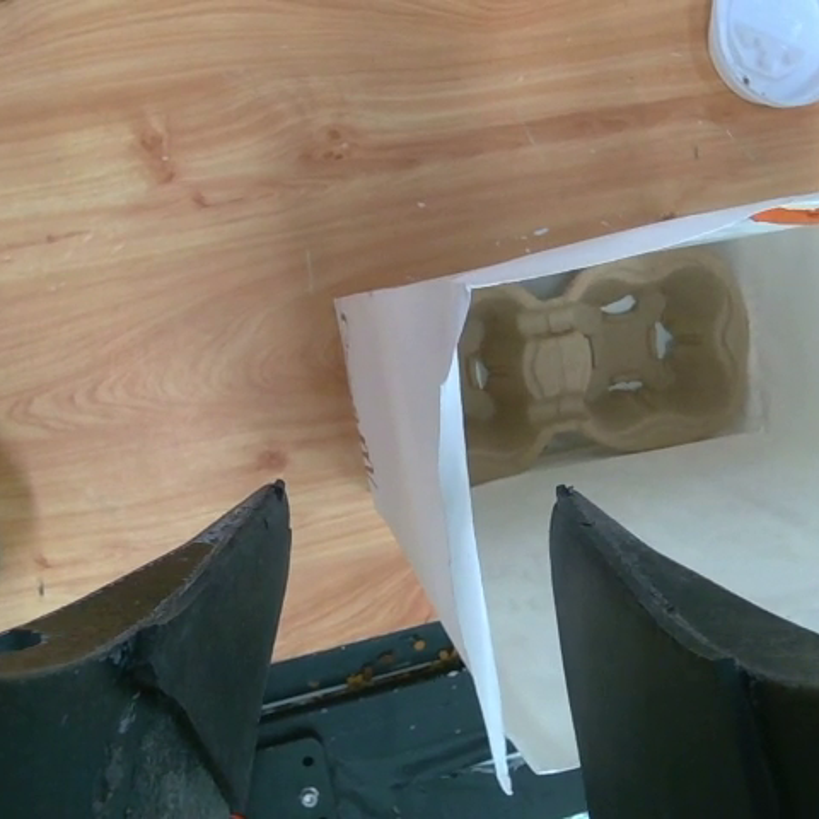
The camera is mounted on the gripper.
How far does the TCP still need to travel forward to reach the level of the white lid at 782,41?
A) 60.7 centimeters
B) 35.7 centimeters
B) 35.7 centimeters
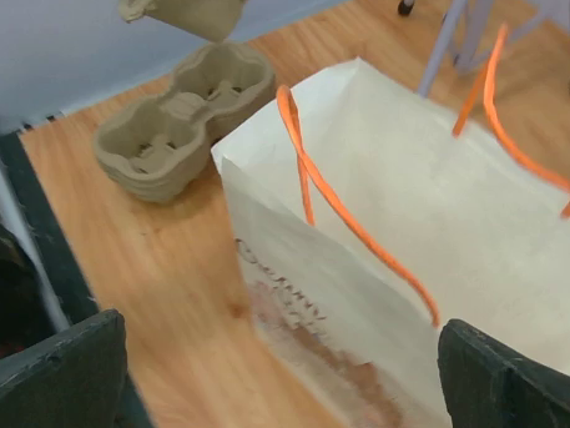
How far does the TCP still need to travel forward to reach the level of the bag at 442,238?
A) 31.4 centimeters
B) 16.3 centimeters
B) 16.3 centimeters
